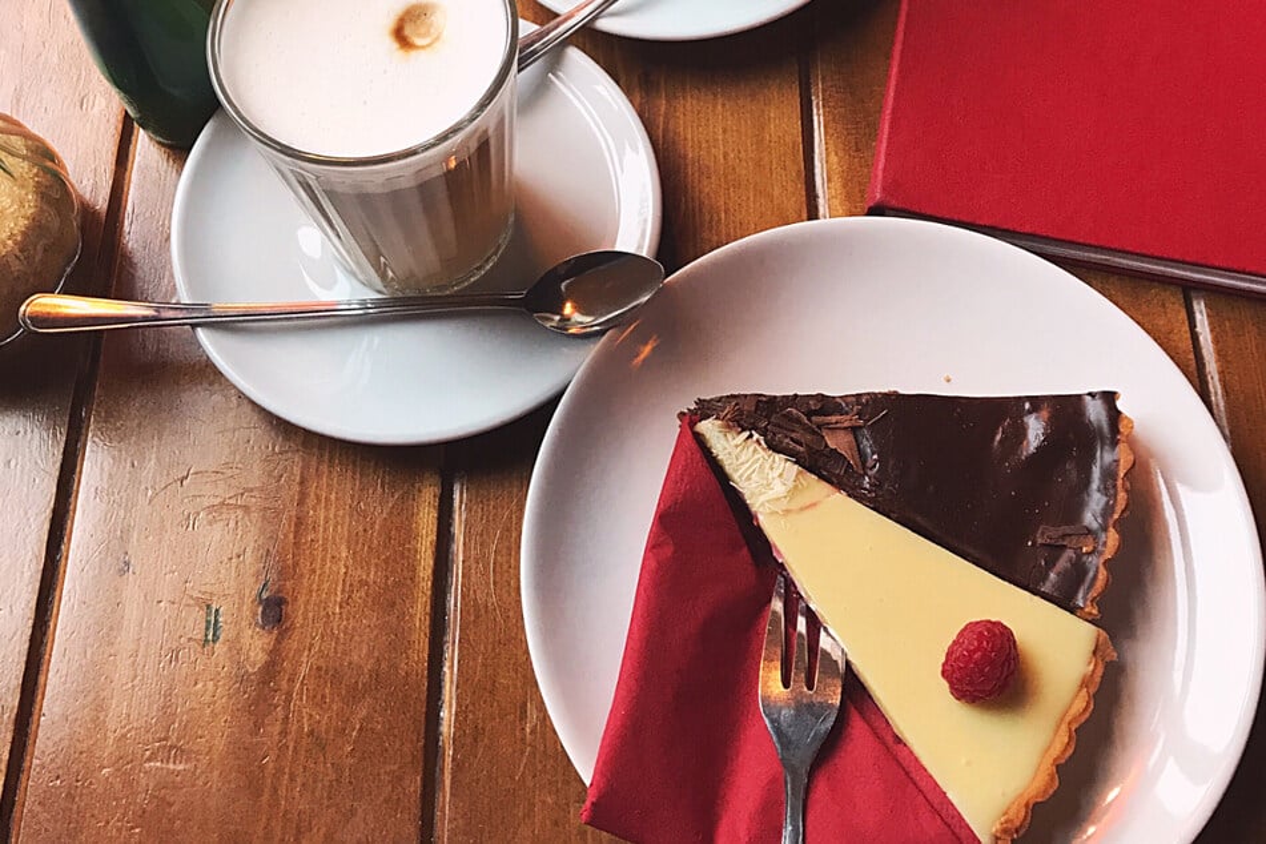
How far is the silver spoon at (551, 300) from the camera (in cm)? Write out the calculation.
Edges: (32, 332), (663, 283)
Real span across the line of sight ≈ 18.5 cm
Span in pixels = √((663 - 32)² + (332 - 283)²) = 633 px
Focal length ≈ 1970 px
Distance = focal length · real span / span in pixels = 1970 · 18.5 / 633 = 57.6 cm
